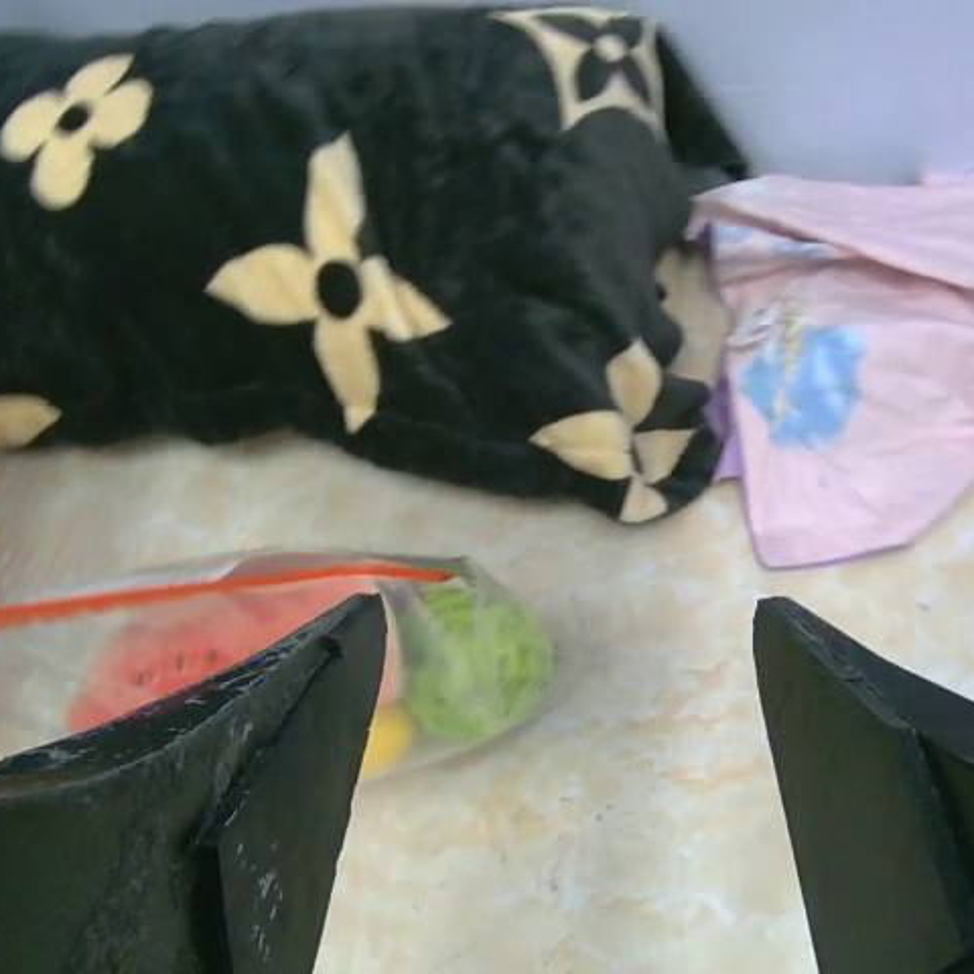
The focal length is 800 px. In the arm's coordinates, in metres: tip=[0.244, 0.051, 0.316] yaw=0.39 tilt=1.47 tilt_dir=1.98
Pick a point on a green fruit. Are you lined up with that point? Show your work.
Green fruit: at (479, 658)
Where the gripper would land if it went straight down: (662, 872)
Gap right in the image ≈ -0.073 m
Gap up in the image ≈ 0.074 m
Image right, in the arm's axes = (cos(yaw), sin(yaw)) = (cos(0.39), sin(0.39)) = (0.925, 0.380)
Image up, in the arm's axes = (-sin(yaw), cos(yaw)) = (-0.380, 0.925)
Move = gap right × image right + gap up × image up = -0.073 × (0.925, 0.380) + 0.074 × (-0.380, 0.925) = (-0.096, 0.041) m
Goal = tip + move = (0.244, 0.051) + (-0.096, 0.041) = (0.148, 0.092) m
Distance to move = √((-0.096)² + 0.041²) = 0.104 m
Lined up (within 0.02 m)? 0.104 ≥ 0.02, so no
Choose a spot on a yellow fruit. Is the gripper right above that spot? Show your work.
Yellow fruit: at (394, 729)
Where the gripper would land if it went straight down: (662, 872)
Gap right in the image ≈ -0.119 m
Gap up in the image ≈ 0.051 m
Image right, in the arm's axes = (cos(yaw), sin(yaw)) = (cos(0.39), sin(0.39)) = (0.925, 0.380)
Image up, in the arm's axes = (-sin(yaw), cos(yaw)) = (-0.380, 0.925)
Move = gap right × image right + gap up × image up = -0.119 × (0.925, 0.380) + 0.051 × (-0.380, 0.925) = (-0.129, 0.002) m
Goal = tip + move = (0.244, 0.051) + (-0.129, 0.002) = (0.115, 0.053) m
Distance to move = √((-0.129)² + 0.002²) = 0.129 m
Lined up (within 0.02 m)? 0.129 ≥ 0.02, so no
